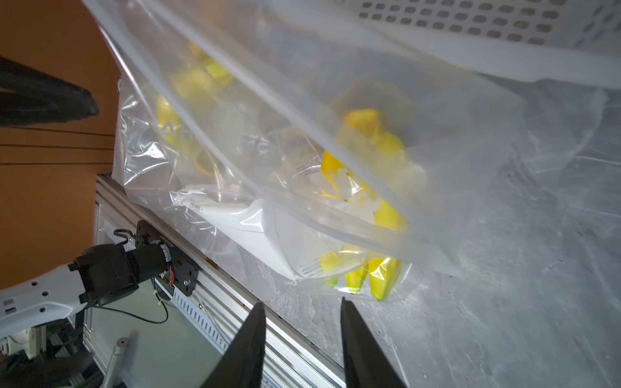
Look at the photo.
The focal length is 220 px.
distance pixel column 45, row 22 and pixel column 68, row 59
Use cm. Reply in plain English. The straight-line distance between pixel column 45, row 22 and pixel column 68, row 59 is 5.8 cm.
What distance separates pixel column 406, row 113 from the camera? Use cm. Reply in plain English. Seen from the camera, pixel column 406, row 113 lies at a depth of 24.3 cm.
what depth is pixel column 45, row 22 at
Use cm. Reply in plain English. The picture puts pixel column 45, row 22 at a depth of 40.9 cm.
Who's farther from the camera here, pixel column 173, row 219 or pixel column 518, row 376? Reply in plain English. Between pixel column 173, row 219 and pixel column 518, row 376, the greater distance from the camera belongs to pixel column 173, row 219.
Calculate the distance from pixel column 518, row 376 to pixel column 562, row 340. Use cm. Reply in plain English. The distance separating pixel column 518, row 376 and pixel column 562, row 340 is roughly 5.4 cm.
